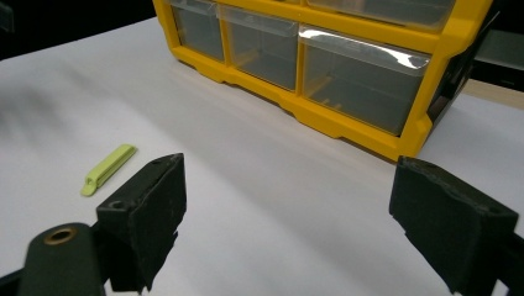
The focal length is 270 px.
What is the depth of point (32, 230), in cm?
22.3
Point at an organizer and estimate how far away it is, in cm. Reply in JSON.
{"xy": [346, 117], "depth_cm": 27.6}
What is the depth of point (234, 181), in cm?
25.0
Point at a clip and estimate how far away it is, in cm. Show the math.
Location: (108, 168)
Opposite edges: (80, 193), (130, 144)
Span in pixels = √((130 − 80)² + (193 − 144)²) = 70 px
Physical span ≈ 6.4 cm
Depth = focal length × physical span / span in pixels = 270 × 6.4 / 70 = 24.7 cm
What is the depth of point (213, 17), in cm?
33.9
